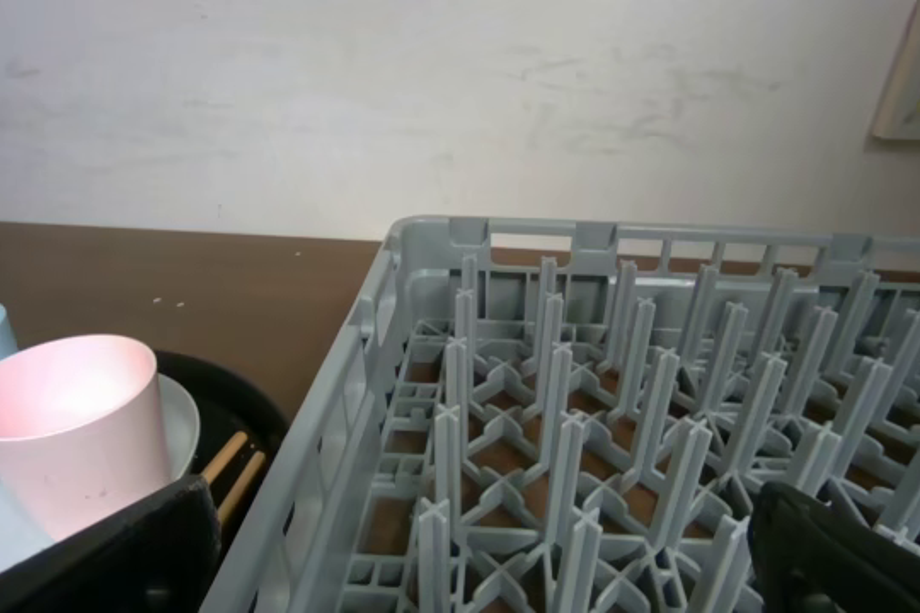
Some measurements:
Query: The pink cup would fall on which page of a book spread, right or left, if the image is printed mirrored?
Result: Right
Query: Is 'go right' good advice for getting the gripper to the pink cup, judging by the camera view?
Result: No
